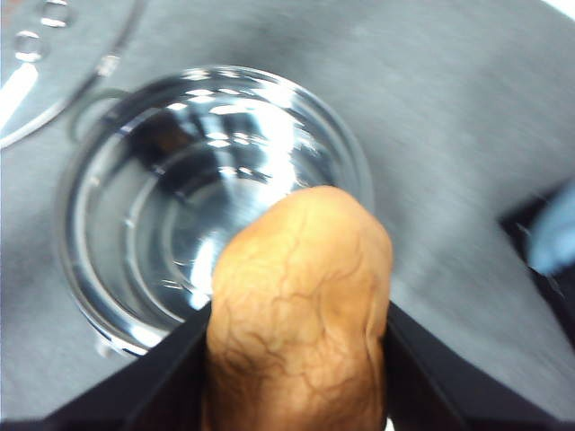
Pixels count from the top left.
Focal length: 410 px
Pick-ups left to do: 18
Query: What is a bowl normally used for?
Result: Holding or mixing food
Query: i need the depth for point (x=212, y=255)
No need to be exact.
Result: 0.40 m
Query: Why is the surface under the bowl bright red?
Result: The surface under the bowl isn't red; it is grey.
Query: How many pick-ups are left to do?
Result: 18 pick-ups
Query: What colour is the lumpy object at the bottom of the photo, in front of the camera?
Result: Orange-brown
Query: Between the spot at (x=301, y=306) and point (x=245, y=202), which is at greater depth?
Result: point (x=245, y=202)
